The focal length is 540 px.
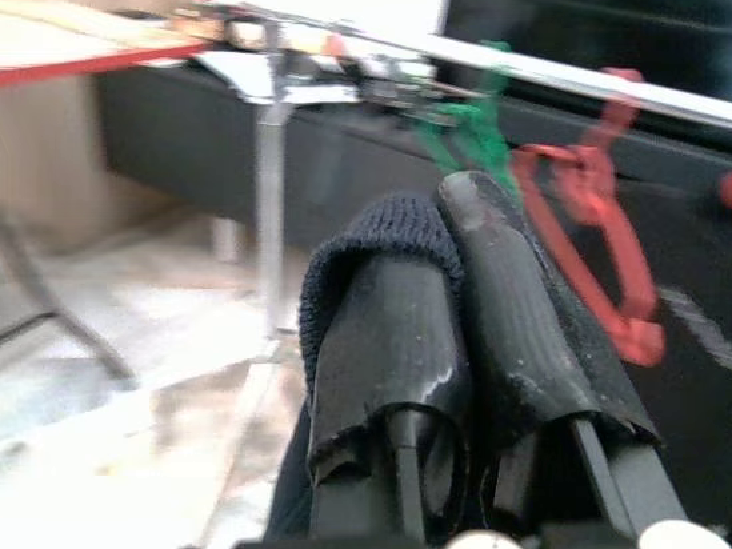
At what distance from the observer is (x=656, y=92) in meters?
0.43

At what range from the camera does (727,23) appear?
88.5 centimetres

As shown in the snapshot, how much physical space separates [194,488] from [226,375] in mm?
273

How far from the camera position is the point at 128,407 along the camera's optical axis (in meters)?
1.11

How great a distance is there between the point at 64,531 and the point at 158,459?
0.17 meters

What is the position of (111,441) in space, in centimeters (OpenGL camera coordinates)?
(-47.8, -31.4, -104.5)

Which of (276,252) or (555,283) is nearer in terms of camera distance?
(555,283)

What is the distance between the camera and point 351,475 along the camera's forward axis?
0.236 ft

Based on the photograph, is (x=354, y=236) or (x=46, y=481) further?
(x=46, y=481)

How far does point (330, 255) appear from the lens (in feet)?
0.23

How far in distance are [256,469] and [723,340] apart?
838 mm

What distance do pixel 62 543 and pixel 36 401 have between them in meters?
0.31

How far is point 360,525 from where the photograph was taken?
2.66 inches

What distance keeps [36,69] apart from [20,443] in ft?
2.26

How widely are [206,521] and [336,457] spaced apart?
3.239 ft

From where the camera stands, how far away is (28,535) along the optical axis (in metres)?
0.90

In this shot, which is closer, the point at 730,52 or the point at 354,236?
the point at 354,236

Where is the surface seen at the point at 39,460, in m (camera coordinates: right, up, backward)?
(-0.582, -0.331, -0.999)

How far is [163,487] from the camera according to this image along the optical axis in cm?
98.4

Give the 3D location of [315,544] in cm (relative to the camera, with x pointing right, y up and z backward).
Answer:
(-0.5, -2.7, -5.6)

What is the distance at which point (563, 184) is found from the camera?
1.607 ft
